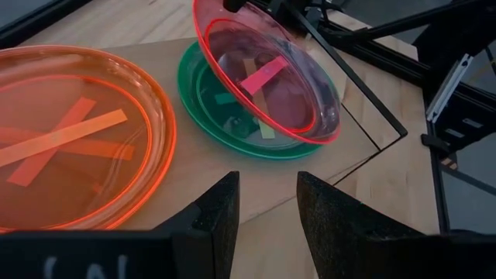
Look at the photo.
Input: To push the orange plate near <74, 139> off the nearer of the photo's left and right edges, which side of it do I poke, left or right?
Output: right
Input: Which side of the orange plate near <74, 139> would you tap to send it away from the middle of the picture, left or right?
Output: right
